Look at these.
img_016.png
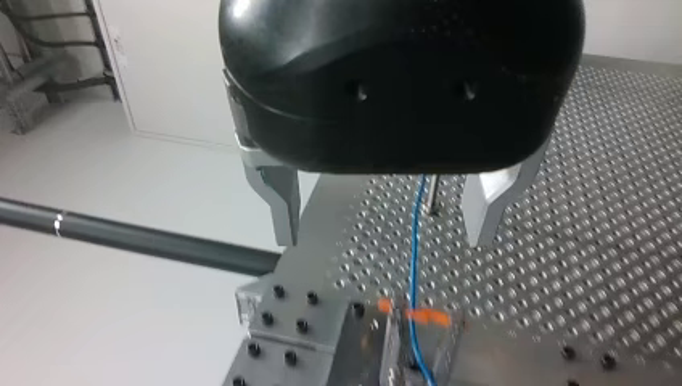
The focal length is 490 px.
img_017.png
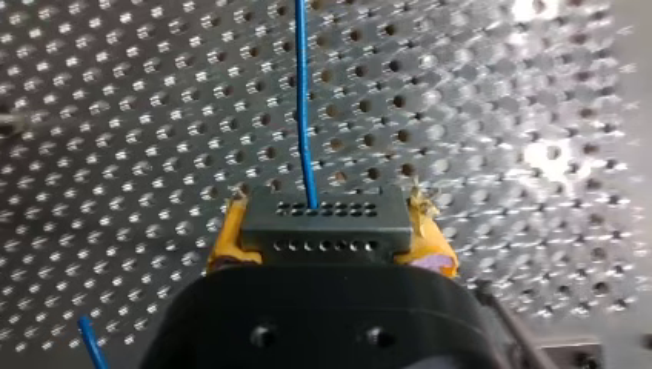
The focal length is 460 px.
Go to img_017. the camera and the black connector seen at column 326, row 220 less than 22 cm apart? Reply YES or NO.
YES
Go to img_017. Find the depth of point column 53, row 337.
About 31.1 cm
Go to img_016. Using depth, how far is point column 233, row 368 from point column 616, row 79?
About 76.4 cm
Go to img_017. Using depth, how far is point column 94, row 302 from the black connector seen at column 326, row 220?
About 24.7 cm
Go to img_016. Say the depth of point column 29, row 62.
About 190.1 cm
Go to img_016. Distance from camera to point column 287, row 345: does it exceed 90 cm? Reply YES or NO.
NO
